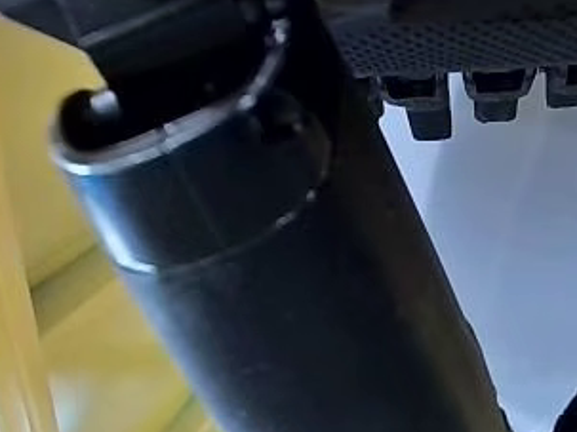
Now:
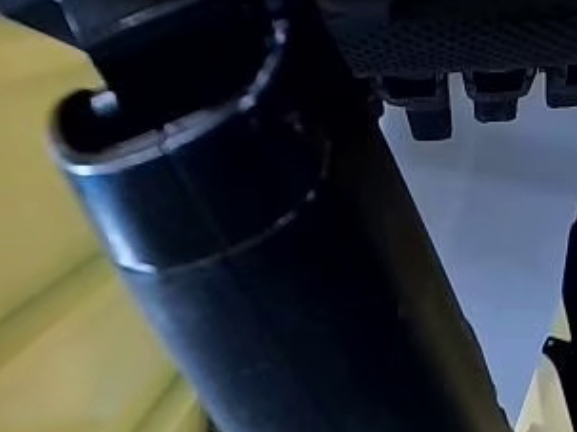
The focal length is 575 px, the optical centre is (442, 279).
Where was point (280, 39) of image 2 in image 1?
on the gripper
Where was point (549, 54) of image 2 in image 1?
on the gripper
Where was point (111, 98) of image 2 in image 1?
on the gripper
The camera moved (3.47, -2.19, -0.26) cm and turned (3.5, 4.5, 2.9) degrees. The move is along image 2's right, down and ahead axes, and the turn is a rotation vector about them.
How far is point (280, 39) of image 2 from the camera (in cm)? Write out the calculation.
Same point in image 1: it moves with the camera, so can't triangulate
Depth ≈ 5.1 cm
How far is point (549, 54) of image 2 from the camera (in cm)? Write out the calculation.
Same point in image 1: it moves with the camera, so can't triangulate
Depth ≈ 7.7 cm
